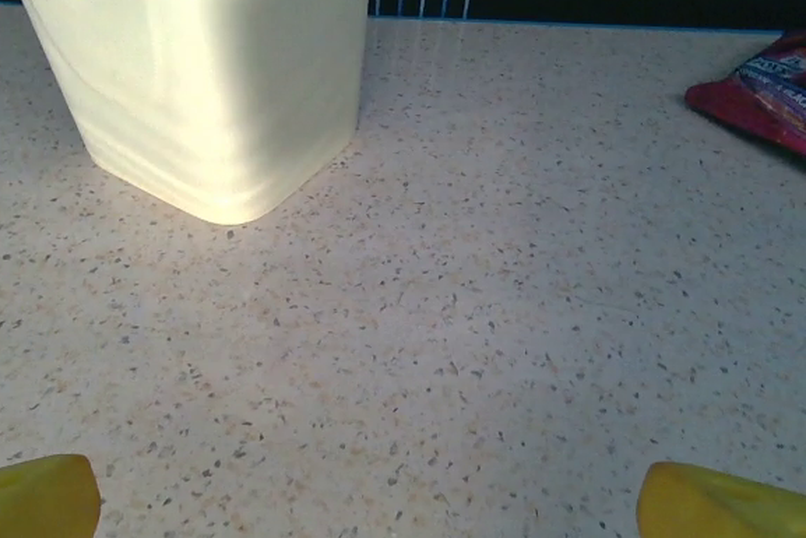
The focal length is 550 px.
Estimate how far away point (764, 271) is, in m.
0.258
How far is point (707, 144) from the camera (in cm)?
32.7
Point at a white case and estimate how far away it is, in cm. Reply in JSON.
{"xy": [208, 71], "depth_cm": 20.5}
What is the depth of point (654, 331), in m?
0.231
